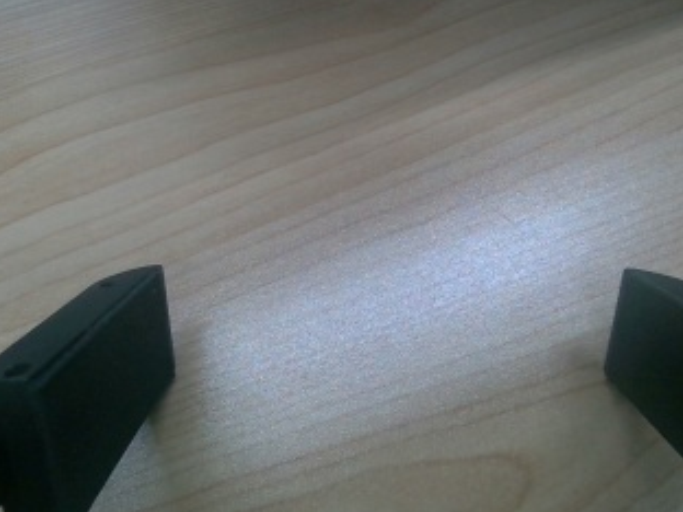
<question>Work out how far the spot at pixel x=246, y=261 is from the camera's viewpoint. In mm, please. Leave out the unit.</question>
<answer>142</answer>
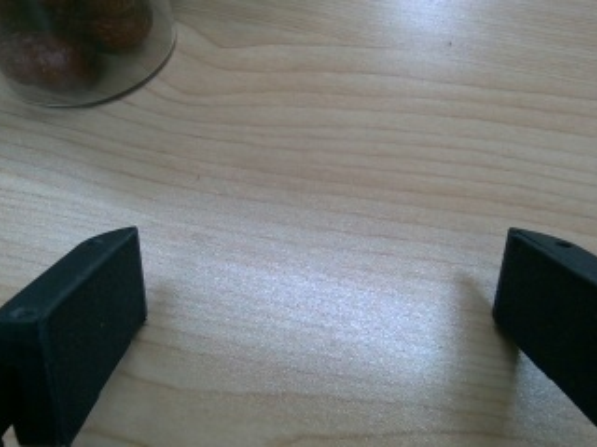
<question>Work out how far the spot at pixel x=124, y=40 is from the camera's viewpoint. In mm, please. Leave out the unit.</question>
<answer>88</answer>
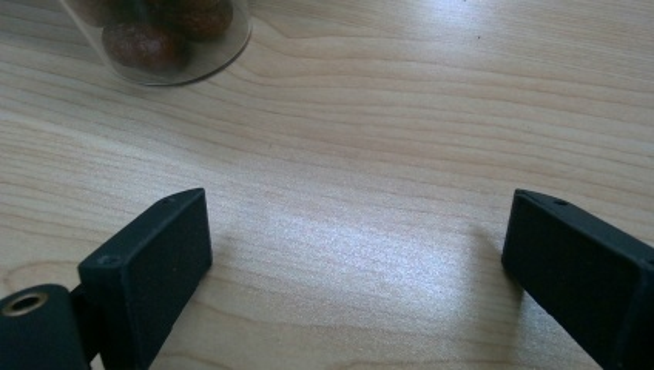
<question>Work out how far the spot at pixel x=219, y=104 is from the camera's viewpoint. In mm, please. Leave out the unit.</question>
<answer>139</answer>
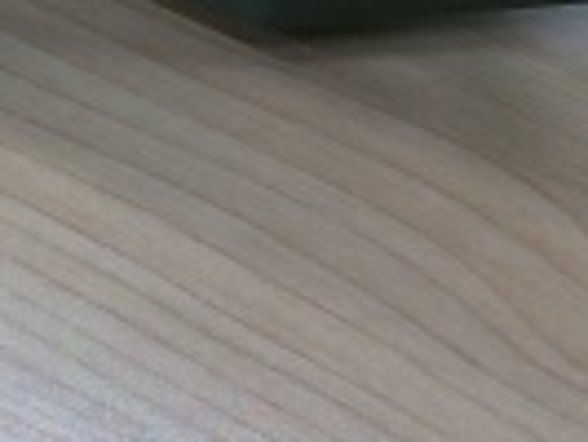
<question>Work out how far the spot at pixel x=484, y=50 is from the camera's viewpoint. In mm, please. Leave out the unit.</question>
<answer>170</answer>
